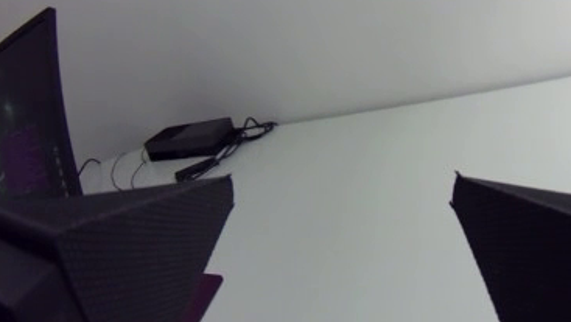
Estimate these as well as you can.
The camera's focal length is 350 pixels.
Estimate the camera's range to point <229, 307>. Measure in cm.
38.6 cm
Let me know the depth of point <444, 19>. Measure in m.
0.647 m
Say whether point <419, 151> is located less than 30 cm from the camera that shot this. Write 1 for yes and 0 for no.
0
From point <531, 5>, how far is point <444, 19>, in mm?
205 mm
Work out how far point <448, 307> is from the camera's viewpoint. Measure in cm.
28.8 cm
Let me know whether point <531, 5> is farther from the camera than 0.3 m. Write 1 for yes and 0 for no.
1
